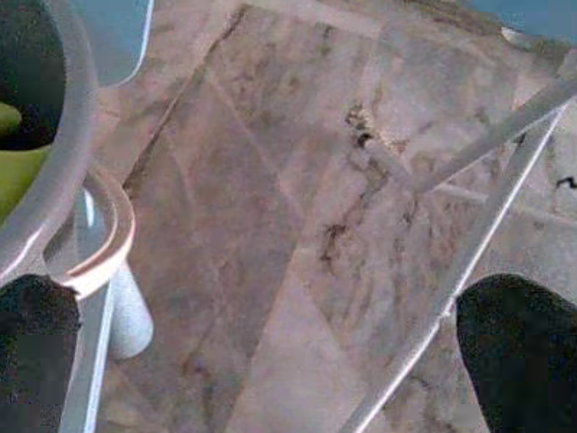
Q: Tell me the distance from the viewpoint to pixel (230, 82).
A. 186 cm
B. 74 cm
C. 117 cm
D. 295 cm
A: C
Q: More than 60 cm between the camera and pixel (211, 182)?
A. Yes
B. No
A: A
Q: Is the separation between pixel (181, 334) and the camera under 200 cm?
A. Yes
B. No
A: A
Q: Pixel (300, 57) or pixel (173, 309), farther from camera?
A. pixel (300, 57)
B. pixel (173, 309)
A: A
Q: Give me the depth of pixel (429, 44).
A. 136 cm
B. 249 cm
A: A
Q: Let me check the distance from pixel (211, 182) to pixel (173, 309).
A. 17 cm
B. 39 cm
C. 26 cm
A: C
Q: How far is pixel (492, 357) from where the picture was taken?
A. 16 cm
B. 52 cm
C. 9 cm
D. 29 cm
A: C
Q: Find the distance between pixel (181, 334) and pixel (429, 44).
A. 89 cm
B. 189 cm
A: A
